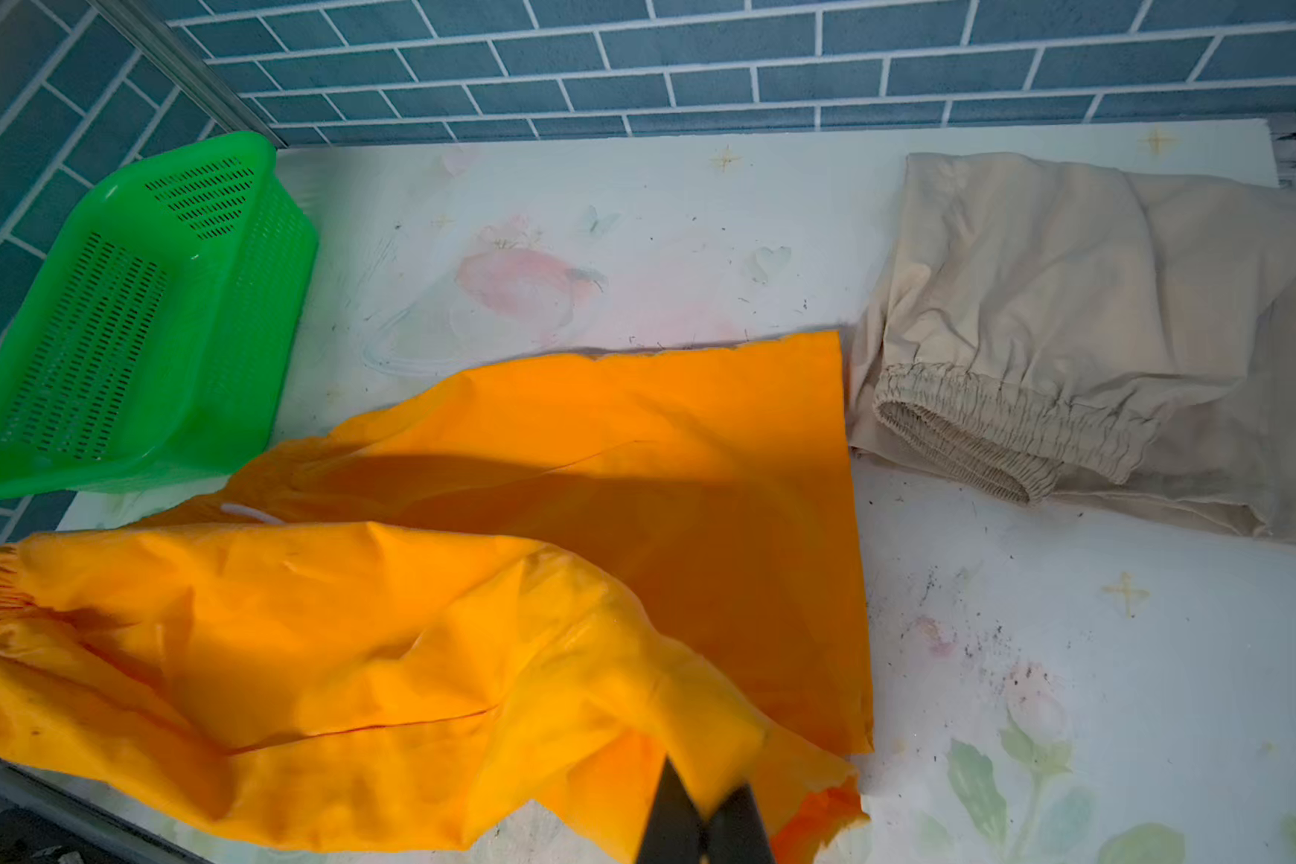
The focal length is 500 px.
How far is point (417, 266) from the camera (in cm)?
56.0
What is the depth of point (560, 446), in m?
0.42
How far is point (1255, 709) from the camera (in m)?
0.29
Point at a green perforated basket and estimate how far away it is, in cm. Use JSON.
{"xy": [130, 395], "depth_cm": 57.1}
